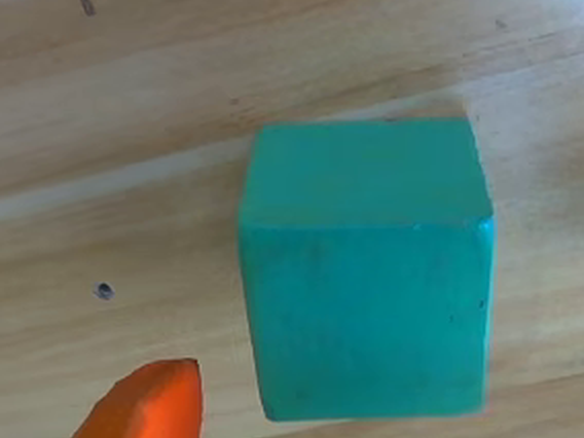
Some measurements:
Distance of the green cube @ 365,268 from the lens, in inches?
Roughly 5.0 in.
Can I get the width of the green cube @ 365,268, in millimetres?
Looks like 39 mm.
